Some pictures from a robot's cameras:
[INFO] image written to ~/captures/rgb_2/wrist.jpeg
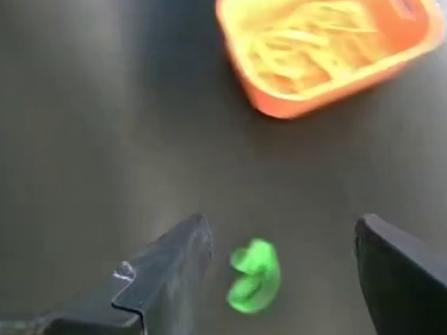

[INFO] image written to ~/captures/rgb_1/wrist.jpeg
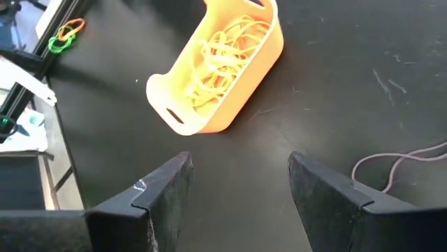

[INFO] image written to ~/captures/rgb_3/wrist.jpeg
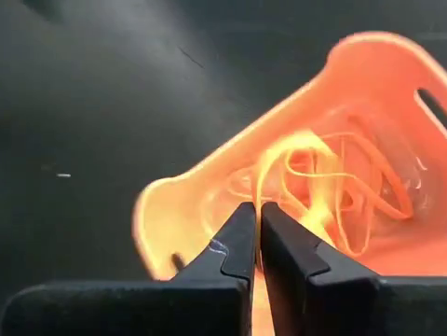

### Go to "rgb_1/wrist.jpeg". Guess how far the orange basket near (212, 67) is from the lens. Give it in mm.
roughly 266 mm

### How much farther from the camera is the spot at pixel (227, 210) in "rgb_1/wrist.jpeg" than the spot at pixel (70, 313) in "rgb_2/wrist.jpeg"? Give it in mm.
197 mm

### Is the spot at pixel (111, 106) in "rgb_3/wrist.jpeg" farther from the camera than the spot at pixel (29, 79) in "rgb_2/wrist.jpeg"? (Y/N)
N

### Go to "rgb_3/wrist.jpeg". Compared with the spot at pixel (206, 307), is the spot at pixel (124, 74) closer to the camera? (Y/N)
N

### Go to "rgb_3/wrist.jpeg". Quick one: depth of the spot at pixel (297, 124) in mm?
roughly 173 mm

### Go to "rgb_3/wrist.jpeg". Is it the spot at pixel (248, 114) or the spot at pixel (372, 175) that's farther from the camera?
the spot at pixel (248, 114)

